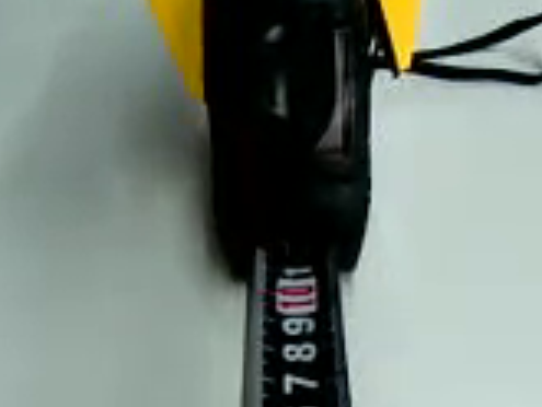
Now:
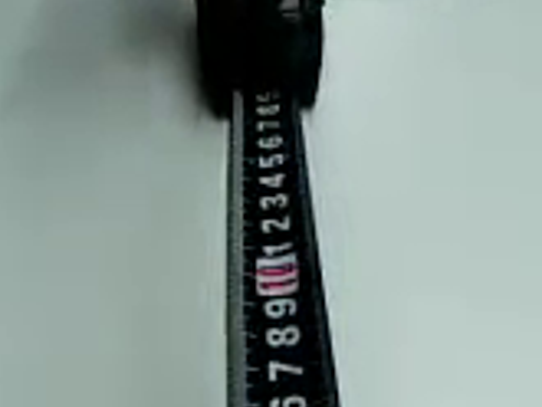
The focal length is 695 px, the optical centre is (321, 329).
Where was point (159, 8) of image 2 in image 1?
[171, 107]
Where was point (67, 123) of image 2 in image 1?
[56, 266]
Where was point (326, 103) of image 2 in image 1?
[366, 264]
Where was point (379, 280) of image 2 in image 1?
out of view
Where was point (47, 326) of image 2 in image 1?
out of view
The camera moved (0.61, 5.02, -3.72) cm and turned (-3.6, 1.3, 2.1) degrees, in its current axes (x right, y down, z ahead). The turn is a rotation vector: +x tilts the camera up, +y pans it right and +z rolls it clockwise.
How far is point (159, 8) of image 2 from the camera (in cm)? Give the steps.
Same point in image 1: (171, 107)
Lens distortion: too large to triangulate
Depth by eye ≈ 31.9 cm
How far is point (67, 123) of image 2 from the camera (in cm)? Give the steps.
Same point in image 1: (56, 266)
Lens distortion: too large to triangulate
Depth by eye ≈ 25.2 cm
